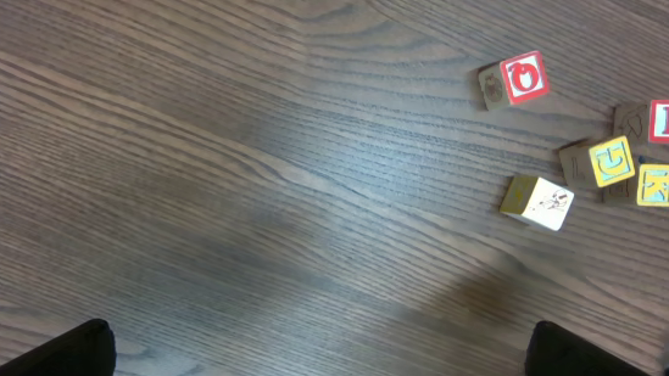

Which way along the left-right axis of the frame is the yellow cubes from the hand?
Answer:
right
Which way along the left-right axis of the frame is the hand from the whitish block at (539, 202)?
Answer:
left
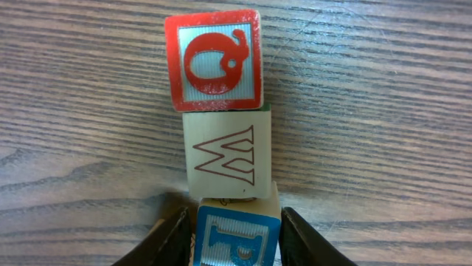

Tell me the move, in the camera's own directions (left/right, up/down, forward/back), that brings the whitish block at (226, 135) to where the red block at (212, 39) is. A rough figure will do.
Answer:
4 mm left, 29 mm up, 6 mm back
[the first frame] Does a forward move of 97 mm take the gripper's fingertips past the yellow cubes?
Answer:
no
